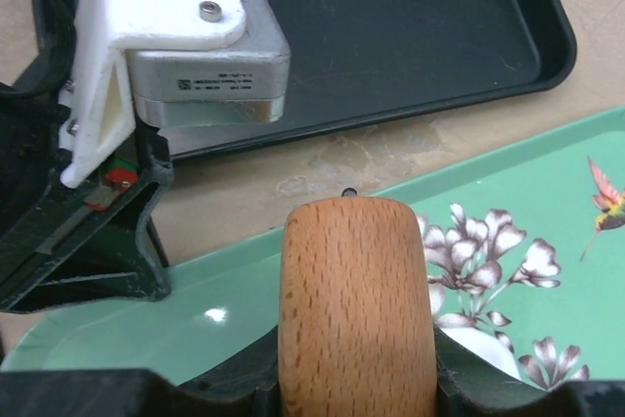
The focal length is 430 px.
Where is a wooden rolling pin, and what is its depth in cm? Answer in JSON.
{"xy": [358, 374], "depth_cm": 8.2}
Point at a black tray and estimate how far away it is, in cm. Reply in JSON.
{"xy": [395, 59], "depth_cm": 30.1}
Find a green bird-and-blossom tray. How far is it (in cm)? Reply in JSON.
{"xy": [600, 279], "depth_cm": 27.7}
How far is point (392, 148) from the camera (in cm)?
28.6
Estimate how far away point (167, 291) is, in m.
0.24
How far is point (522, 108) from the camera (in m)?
0.30
